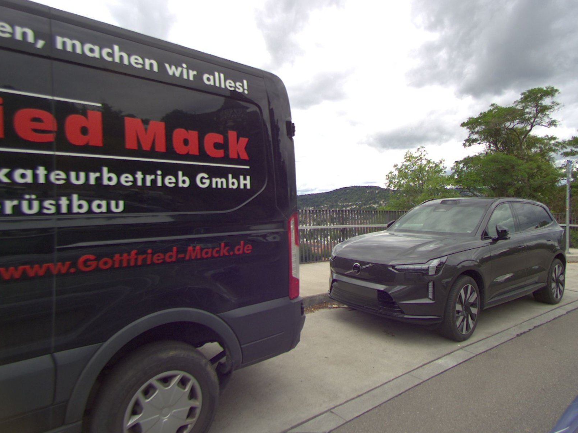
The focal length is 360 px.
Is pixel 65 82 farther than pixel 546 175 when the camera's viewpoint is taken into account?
No

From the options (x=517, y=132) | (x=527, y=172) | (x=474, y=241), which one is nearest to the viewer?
(x=474, y=241)

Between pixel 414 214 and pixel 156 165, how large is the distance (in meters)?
4.89

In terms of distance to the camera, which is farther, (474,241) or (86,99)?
(474,241)

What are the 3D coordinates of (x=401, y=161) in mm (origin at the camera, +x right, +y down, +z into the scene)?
(7323, -3449, 22823)

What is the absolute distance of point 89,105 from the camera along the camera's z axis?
178 cm

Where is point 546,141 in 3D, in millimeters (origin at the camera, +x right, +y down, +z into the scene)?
(17735, -5013, 23860)

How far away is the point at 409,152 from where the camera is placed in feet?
73.7

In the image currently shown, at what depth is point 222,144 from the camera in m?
2.26

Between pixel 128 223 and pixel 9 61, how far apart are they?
2.78 feet

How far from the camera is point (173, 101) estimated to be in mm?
2089

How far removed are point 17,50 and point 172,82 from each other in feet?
2.29

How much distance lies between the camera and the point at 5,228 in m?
1.60

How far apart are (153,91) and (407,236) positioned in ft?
12.1

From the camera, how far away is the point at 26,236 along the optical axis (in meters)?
1.68

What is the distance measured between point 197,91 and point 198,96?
0.10 feet

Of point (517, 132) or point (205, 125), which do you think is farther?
point (517, 132)

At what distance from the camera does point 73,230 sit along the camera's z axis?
5.76ft

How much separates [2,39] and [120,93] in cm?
50

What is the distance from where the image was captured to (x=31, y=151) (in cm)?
169

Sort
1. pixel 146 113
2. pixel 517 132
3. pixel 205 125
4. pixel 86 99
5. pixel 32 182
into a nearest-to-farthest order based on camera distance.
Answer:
pixel 32 182 → pixel 86 99 → pixel 146 113 → pixel 205 125 → pixel 517 132

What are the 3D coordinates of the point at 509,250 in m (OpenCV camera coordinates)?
(2.98, 0.45, 4.71)

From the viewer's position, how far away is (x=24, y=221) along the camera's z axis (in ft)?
5.55
